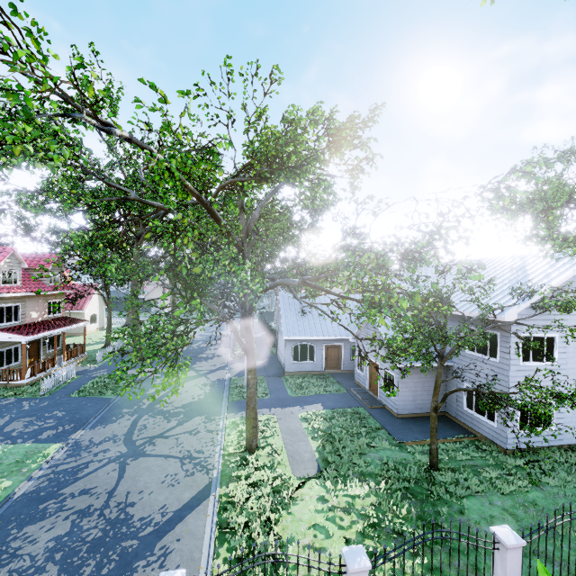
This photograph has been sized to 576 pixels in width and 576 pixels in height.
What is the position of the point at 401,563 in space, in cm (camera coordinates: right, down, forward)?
(301, 729, 761)

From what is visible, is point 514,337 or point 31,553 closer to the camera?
point 31,553

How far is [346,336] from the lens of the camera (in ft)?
78.8

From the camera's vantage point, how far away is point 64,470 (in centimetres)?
1146

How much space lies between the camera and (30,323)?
2200 cm

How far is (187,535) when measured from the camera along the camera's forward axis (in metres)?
8.67

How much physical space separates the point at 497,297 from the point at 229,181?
536 inches

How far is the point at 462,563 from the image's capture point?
764 cm

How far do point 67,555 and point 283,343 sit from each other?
1846 centimetres

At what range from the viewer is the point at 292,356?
2333 cm

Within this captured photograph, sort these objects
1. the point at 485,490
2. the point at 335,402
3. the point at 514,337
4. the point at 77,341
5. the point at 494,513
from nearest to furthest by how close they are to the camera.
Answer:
the point at 494,513, the point at 485,490, the point at 514,337, the point at 335,402, the point at 77,341

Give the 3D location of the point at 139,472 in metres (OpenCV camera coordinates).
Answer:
(-5.89, 7.31, 11.38)

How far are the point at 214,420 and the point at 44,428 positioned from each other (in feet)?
27.1

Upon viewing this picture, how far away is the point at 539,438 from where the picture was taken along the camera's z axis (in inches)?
512

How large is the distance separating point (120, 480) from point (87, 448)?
3299mm

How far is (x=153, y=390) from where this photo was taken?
2002 centimetres

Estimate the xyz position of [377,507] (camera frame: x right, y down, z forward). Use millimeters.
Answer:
(2964, 7253, 9531)

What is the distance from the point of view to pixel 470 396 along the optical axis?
1484 centimetres

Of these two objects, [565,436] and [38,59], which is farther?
[565,436]

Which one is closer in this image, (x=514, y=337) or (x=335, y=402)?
(x=514, y=337)

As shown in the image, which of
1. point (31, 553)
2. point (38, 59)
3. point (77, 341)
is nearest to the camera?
point (38, 59)

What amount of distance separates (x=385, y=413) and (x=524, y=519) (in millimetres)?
7654

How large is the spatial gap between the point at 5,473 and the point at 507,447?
20589mm
